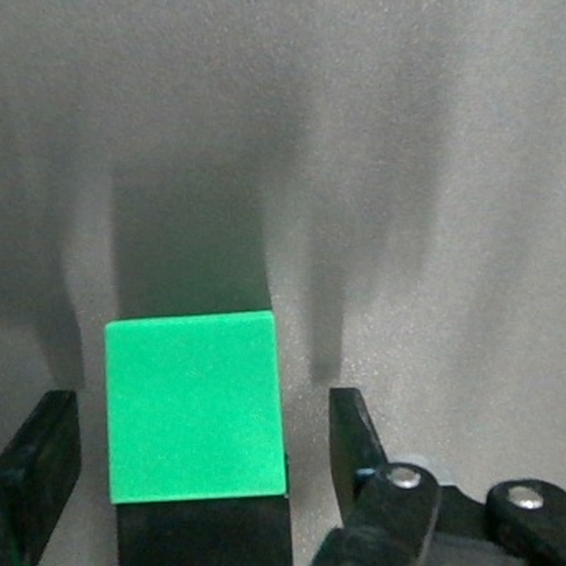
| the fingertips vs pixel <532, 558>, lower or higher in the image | higher |
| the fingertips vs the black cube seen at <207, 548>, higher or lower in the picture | higher |
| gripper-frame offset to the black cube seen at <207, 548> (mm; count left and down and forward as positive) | -3, 5, -35 |
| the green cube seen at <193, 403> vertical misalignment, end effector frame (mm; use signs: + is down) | -25 |
